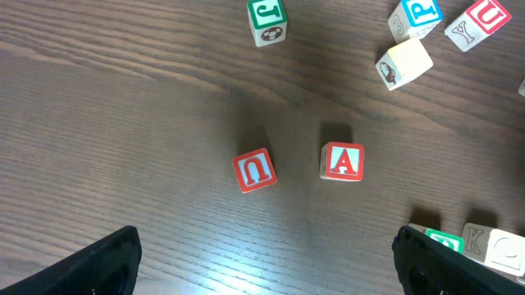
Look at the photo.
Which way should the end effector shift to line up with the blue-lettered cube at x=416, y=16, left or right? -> Right
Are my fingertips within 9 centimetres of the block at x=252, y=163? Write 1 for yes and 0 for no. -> 0
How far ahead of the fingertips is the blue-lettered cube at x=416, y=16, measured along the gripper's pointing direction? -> 7.5 inches
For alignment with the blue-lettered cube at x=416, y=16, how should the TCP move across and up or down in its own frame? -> Right 5.3 inches, up 2.9 inches
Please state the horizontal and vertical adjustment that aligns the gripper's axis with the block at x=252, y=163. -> Left 0.4 inches, down 1.4 inches
